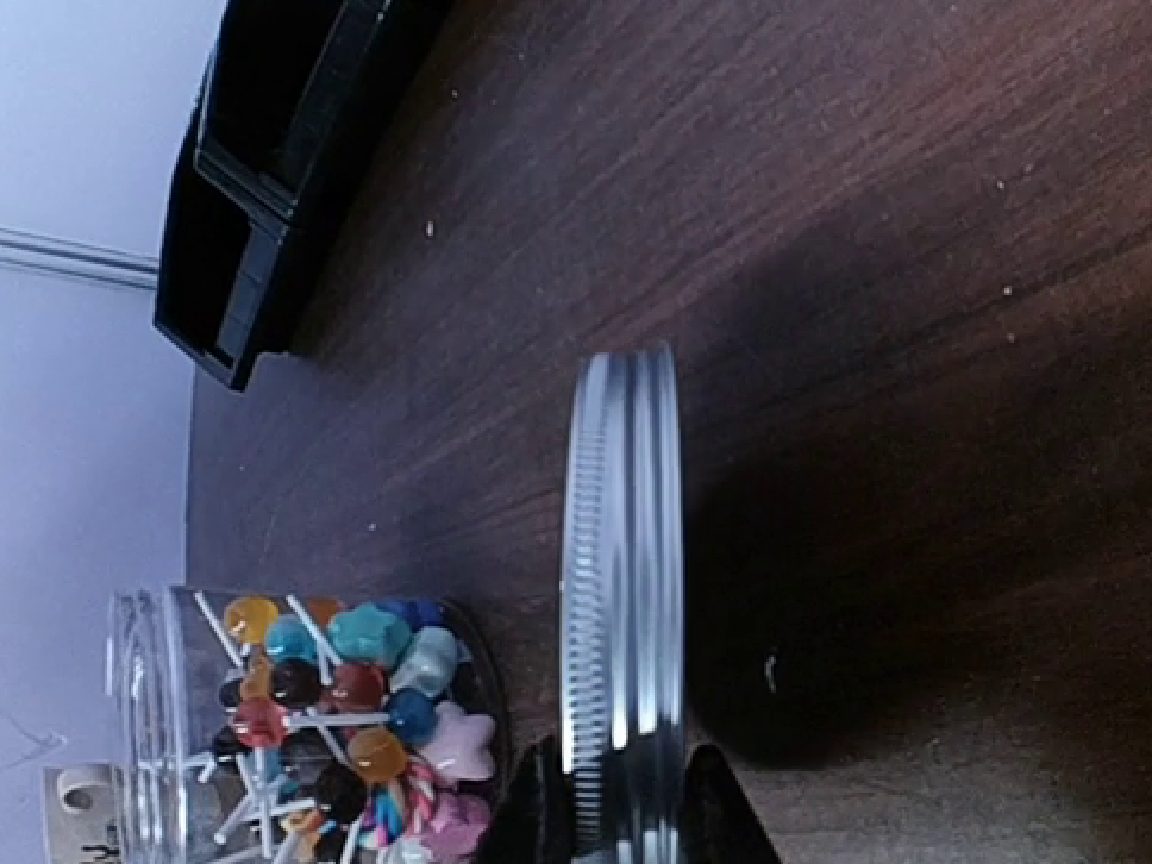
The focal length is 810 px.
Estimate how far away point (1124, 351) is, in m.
0.093
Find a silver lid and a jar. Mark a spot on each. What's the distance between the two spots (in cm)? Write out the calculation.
Silver lid: at (620, 591), depth ≈ 8.2 cm
Jar: at (312, 739), depth ≈ 17.3 cm
Offset across the image ≈ 10.3 cm
Depth offset = 17.3 - 8.2 = 9.1 cm
Total distance = √(offset across the image² + depth offset²) = √(10.3² + 9.1²) = 13.7 cm
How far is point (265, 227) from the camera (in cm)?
35.0
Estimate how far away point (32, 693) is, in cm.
58.0
